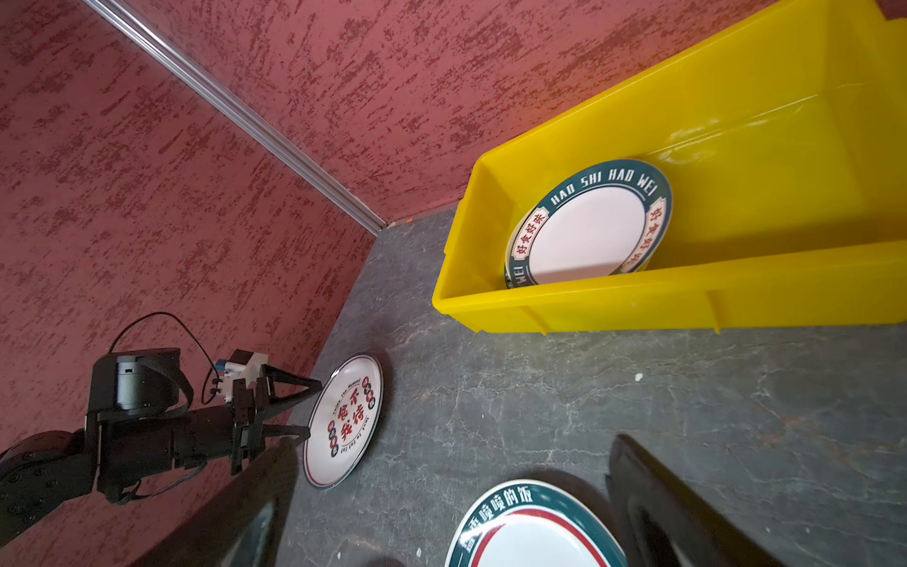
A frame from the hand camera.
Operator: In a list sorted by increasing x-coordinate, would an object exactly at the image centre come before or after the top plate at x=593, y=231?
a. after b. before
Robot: b. before
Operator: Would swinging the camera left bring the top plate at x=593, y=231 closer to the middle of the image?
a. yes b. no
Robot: b. no
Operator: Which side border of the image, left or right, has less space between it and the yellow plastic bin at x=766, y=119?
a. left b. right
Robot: b. right
